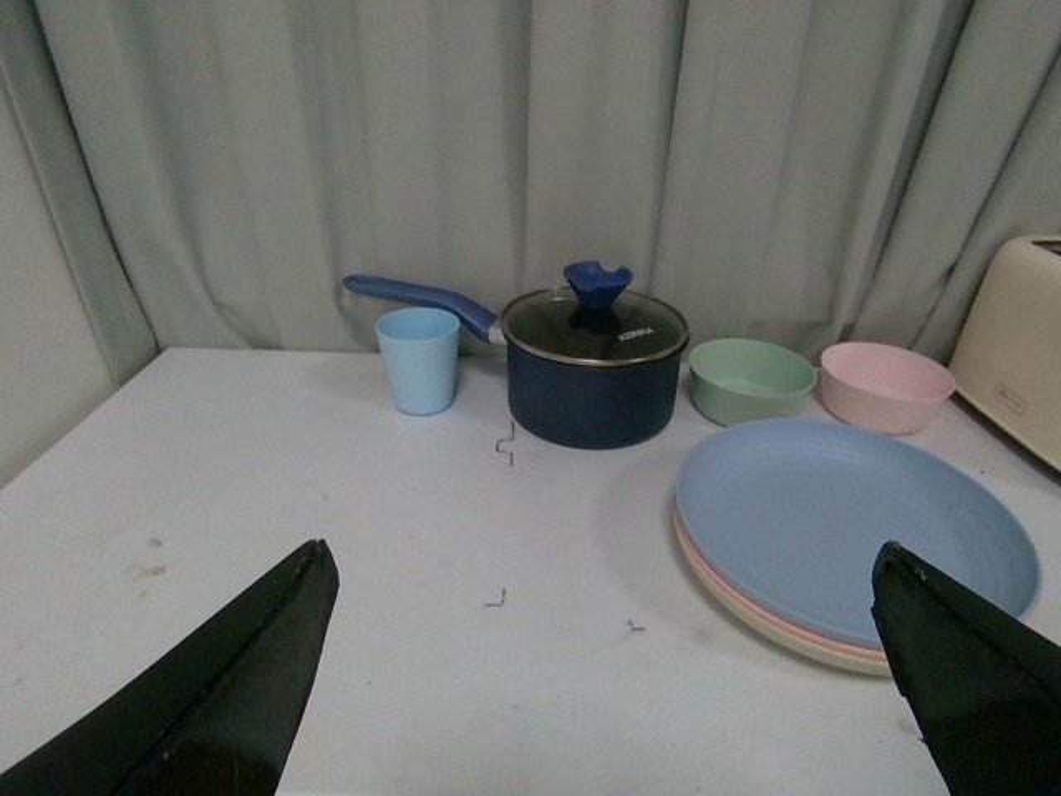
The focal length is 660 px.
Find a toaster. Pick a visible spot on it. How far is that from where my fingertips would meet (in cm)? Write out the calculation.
Where the fingertips would meet: pixel (588, 547), depth: about 10.2 cm
Toaster: pixel (1007, 355), depth: about 60.2 cm
Ahead = object depth - fingertip depth = 60.2 - 10.2 = 50.0 cm
Right of the fingertips: about 42.9 cm
Down from the fingertips: about -6.9 cm
Distance = sqrt(ahead^2 + right^2 + down^2) = sqrt(50.0^2 + 42.9^2 + (-6.9)^2) = 66.2 cm
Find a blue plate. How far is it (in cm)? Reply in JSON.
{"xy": [789, 504], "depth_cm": 50.5}
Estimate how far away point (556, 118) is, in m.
0.570
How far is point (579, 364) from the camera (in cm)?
53.0
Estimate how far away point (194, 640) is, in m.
0.076
